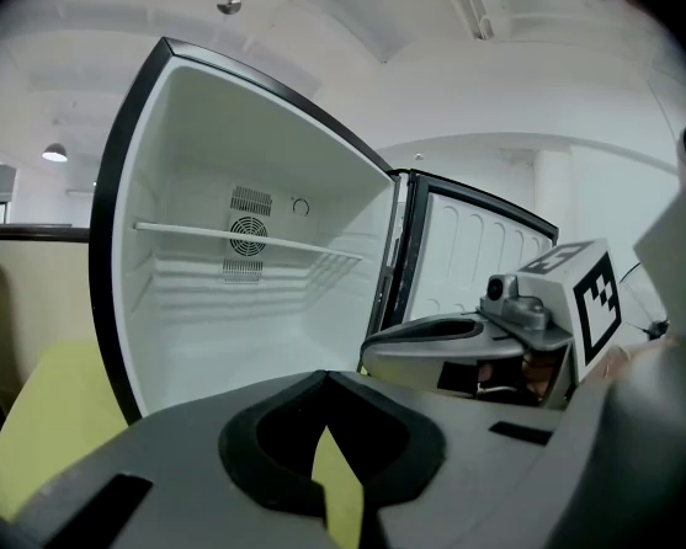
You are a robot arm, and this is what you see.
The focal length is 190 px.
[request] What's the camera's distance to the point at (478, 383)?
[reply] ~87 millimetres
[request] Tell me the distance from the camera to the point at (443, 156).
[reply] ~1847 millimetres
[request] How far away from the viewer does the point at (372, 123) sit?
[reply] ~1959 millimetres
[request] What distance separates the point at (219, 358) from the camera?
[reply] ~301 millimetres
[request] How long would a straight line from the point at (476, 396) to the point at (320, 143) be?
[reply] ~317 millimetres
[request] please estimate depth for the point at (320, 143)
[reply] ~233 millimetres
